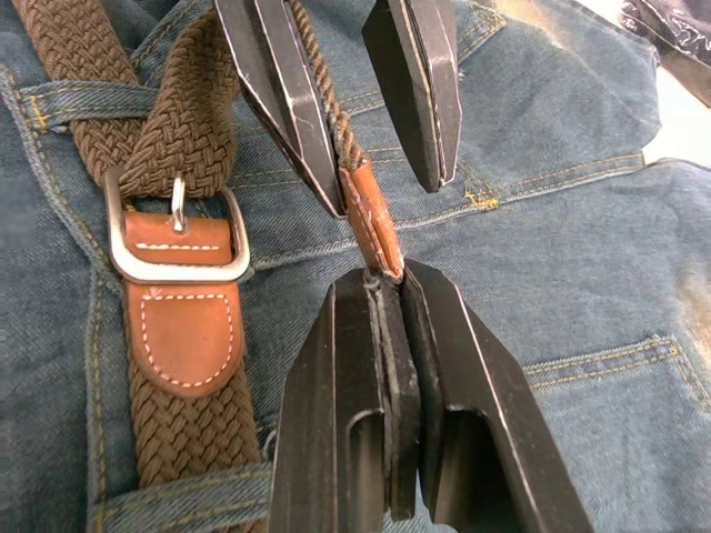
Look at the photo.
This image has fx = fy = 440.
- the spot at pixel (77, 355) depth: 11 cm.
- the belt located at (182, 123) depth (from camera): 13 cm.
- pixel of the buckle: (178, 239)
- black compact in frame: No.
- the spot at pixel (656, 201) distance from viewpoint: 26 cm.
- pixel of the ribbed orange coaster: Not in view.
